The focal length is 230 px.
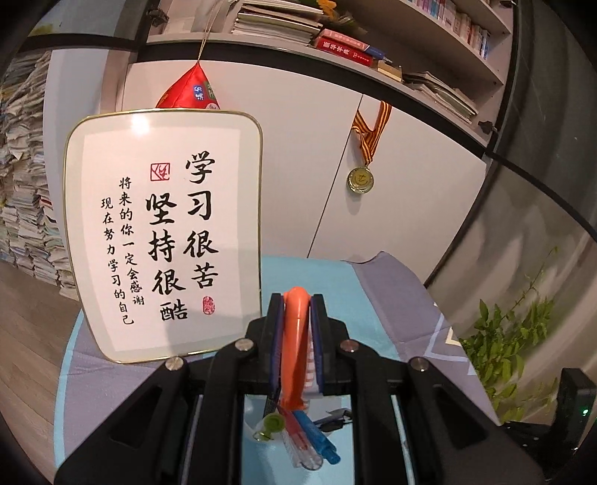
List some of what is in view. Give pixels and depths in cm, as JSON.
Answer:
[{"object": "framed calligraphy", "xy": [164, 239], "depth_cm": 17.3}, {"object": "orange pen", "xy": [295, 358], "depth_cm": 9.6}]

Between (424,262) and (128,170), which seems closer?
(128,170)

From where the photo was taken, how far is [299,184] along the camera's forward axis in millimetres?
513

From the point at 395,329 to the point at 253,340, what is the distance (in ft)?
0.98

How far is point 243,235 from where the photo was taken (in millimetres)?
211

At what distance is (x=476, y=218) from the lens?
0.67 metres

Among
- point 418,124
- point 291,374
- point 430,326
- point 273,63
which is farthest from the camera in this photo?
point 418,124

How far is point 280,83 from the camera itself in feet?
1.21

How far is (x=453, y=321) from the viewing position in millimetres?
734

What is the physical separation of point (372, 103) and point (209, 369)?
53.2 centimetres

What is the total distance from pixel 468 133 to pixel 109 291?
851 millimetres

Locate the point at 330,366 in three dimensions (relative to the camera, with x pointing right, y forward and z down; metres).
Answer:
(0.011, 0.070, 0.042)

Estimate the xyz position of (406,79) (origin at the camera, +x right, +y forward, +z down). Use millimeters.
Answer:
(350, 544, -535)

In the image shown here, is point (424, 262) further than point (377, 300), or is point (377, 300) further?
point (424, 262)

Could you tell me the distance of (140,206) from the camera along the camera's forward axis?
0.511 ft

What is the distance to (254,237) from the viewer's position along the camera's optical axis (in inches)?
8.60

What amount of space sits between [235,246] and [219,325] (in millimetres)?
86

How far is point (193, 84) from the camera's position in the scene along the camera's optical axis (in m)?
0.29
